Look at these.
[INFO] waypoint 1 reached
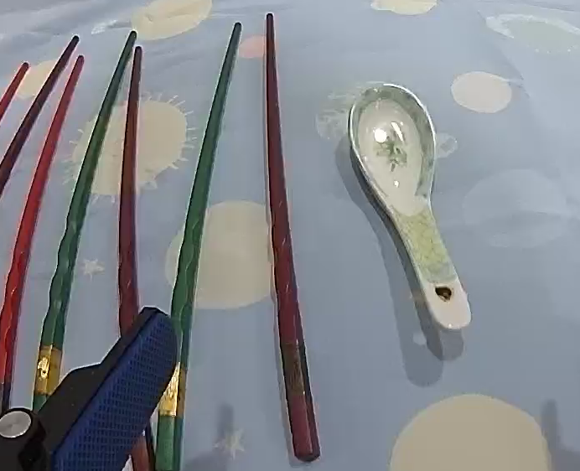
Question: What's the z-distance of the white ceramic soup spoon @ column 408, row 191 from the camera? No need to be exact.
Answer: roughly 0.20 m

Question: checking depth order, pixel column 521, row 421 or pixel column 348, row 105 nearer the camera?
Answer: pixel column 521, row 421

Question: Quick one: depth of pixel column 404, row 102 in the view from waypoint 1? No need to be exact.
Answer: roughly 0.22 m

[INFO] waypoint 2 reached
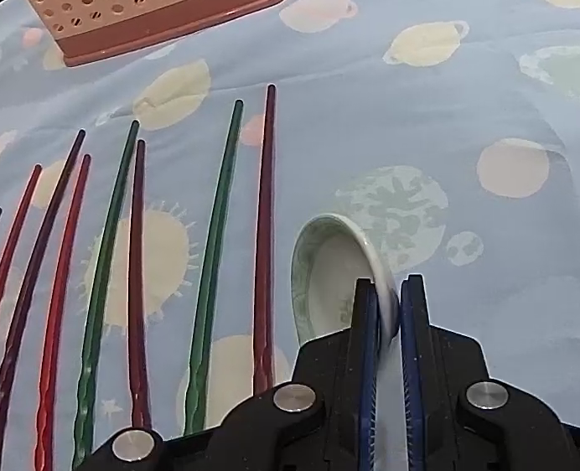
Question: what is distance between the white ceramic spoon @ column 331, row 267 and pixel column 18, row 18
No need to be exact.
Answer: roughly 0.44 m

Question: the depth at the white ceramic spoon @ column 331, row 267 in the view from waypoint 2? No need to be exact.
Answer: roughly 0.15 m

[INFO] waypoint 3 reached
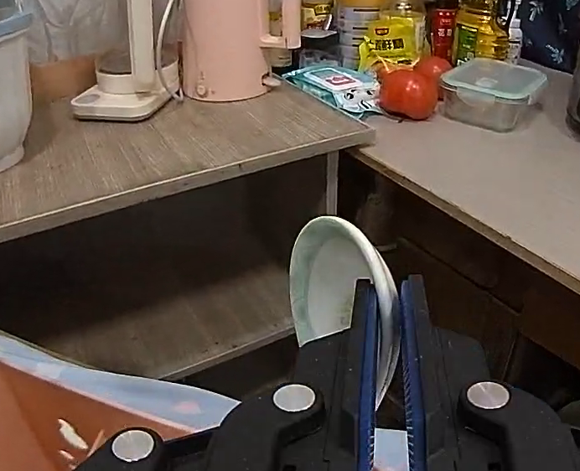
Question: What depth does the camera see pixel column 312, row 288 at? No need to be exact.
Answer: roughly 0.16 m

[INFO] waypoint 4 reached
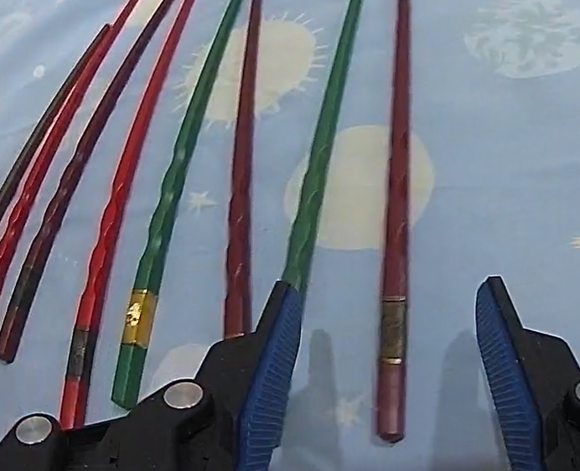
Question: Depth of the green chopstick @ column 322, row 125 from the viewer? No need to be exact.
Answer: roughly 0.19 m

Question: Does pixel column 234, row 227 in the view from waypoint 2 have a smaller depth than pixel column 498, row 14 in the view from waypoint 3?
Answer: yep

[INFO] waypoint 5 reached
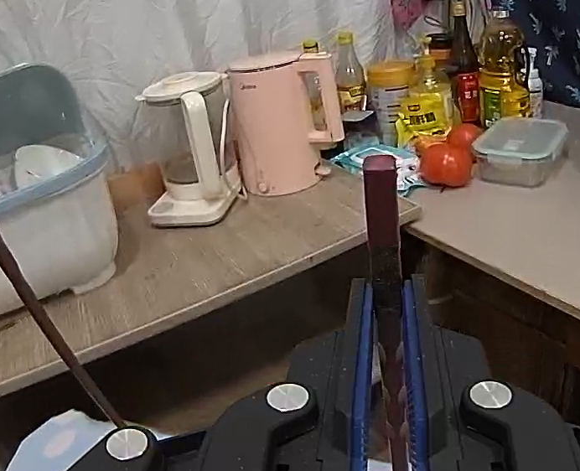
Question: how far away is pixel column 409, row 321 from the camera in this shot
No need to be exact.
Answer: roughly 0.10 m

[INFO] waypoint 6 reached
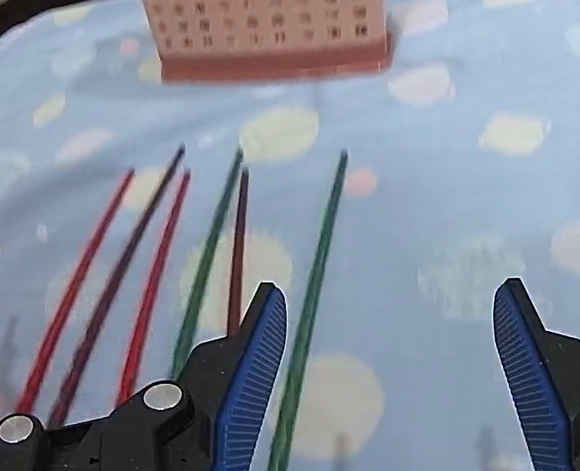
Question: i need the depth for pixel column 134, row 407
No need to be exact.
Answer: roughly 0.08 m

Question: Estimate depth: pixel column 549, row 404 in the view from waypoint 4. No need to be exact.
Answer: roughly 0.07 m

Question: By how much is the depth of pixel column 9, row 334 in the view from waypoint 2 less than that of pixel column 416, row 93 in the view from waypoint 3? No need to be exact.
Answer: 0.51 m

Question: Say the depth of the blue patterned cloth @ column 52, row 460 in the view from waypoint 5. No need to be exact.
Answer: roughly 0.51 m

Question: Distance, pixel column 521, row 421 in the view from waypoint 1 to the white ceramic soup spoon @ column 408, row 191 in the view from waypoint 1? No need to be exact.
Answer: roughly 0.10 m

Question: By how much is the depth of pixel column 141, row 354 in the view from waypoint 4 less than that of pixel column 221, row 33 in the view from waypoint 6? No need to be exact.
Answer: 0.19 m

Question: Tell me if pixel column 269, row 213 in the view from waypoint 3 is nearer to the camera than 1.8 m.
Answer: yep

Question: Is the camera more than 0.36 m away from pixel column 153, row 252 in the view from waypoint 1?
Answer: nope

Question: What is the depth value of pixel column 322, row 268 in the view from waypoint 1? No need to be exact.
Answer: roughly 0.20 m

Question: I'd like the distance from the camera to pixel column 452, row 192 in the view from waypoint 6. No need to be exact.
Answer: roughly 0.27 m

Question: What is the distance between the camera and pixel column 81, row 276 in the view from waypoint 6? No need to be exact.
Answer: roughly 0.29 m

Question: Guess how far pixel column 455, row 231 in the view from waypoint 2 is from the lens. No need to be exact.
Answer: roughly 0.19 m

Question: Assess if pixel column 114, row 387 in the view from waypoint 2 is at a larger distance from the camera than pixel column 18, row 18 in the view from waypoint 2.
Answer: nope

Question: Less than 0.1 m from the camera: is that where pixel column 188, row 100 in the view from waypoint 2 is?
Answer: nope

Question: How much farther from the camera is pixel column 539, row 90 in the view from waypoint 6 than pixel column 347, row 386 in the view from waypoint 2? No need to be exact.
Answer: 0.22 m

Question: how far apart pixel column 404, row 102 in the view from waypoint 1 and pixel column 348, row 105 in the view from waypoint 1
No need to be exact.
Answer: roughly 0.03 m

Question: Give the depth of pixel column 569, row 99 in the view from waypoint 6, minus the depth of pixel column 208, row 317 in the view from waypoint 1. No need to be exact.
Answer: 0.10 m

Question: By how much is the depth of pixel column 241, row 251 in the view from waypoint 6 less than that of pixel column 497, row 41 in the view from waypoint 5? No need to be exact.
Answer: 0.63 m

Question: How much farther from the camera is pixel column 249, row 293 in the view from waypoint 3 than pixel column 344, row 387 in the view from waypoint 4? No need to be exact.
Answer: 0.80 m

